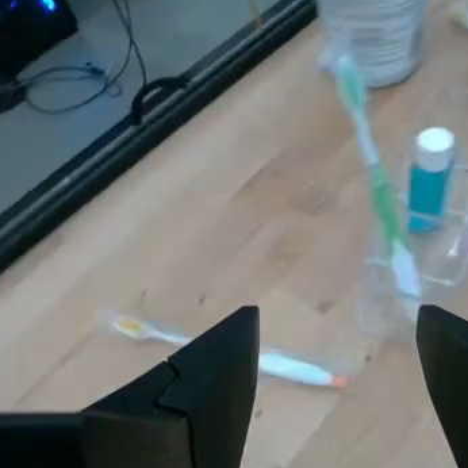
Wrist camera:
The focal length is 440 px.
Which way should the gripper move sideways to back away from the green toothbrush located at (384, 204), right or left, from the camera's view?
left
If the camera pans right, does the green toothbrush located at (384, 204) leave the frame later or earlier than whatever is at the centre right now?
later
